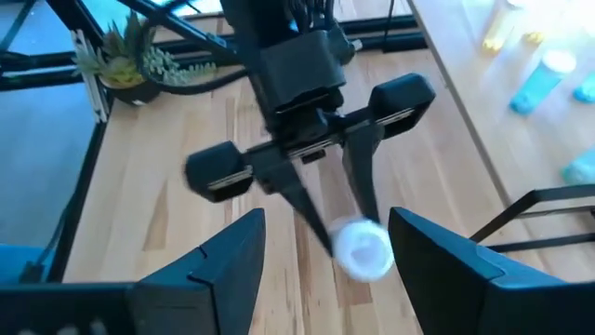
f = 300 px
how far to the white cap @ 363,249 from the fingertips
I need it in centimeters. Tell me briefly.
That's about 9.4 centimetres.

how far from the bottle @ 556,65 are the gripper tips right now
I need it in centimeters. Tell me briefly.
About 28.9 centimetres from the bottle @ 556,65.

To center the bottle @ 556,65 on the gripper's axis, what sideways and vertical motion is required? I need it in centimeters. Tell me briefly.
Shift 21.5 centimetres right and 4.7 centimetres up.

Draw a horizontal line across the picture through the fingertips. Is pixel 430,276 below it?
Yes.

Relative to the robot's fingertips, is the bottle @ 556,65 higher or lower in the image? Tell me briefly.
In the image, the bottle @ 556,65 appears higher than the robot's fingertips.

